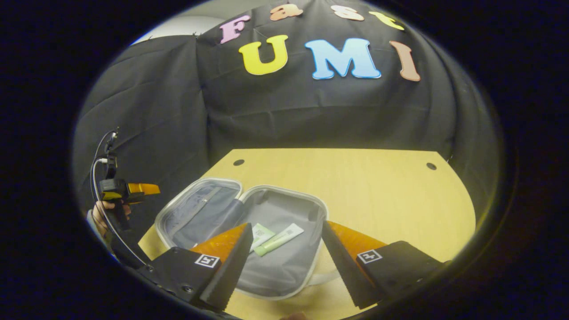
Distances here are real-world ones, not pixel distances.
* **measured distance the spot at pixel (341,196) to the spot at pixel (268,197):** 20.5 cm
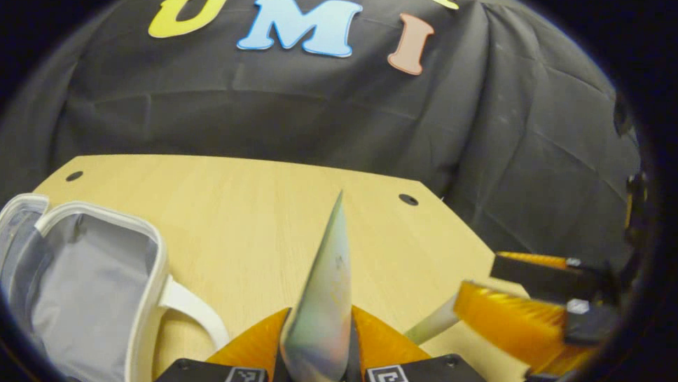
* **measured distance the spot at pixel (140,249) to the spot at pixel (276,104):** 69.9 cm
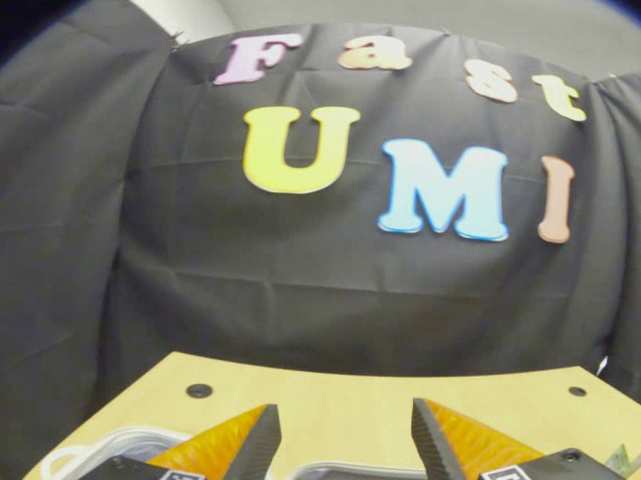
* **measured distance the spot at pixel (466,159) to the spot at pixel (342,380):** 84.2 cm
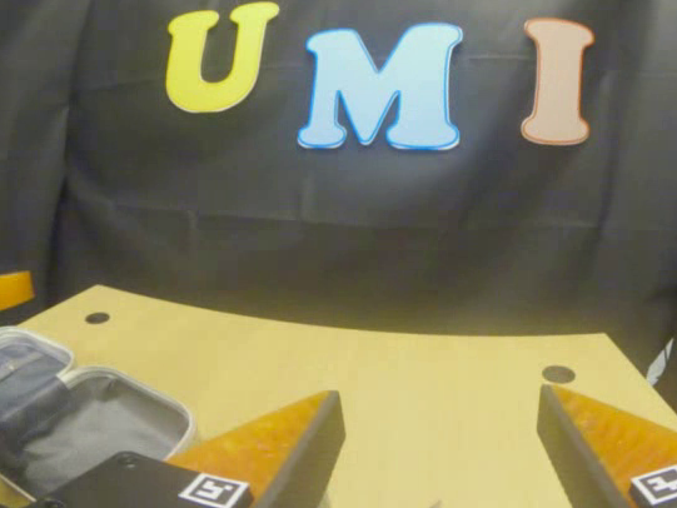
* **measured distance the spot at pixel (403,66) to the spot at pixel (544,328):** 68.1 cm
